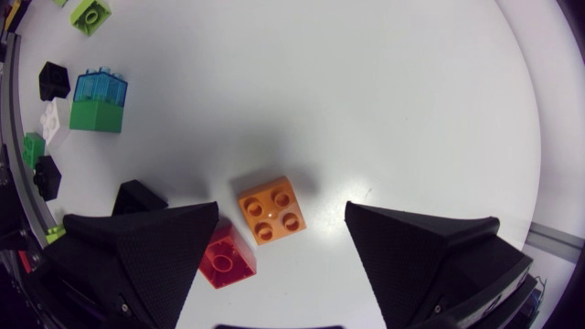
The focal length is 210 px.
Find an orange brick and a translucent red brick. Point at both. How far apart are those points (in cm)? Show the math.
Orange brick: pixel (272, 209), depth ≈ 11.7 cm
Translucent red brick: pixel (227, 259), depth ≈ 11.5 cm
Offset in the image plane ≈ 4.4 cm
Depth offset = 11.7 - 11.5 = 0.2 cm
Distance = √(offset in the image plane² + depth offset²) = √(4.4² + 0.2²) = 4.4 cm
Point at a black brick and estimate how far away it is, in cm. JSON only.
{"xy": [137, 197], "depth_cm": 10.2}
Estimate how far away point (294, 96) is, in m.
0.132
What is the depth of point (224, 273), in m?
0.115
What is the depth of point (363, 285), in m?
0.147
